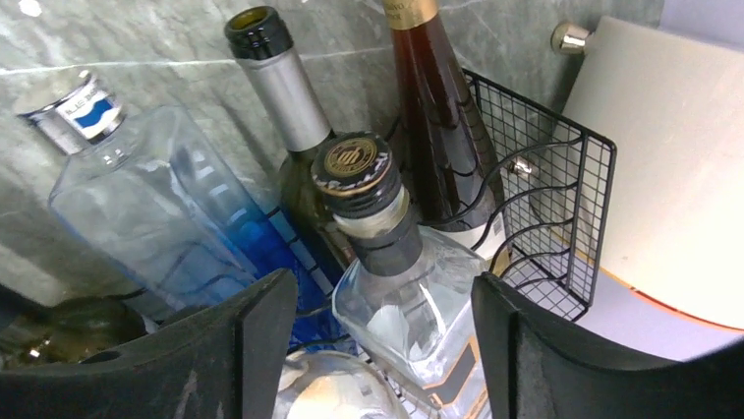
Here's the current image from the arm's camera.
Q1. Relative to my gripper, is the dark green wine bottle at (37, 334) on the left or the right?
A1. left

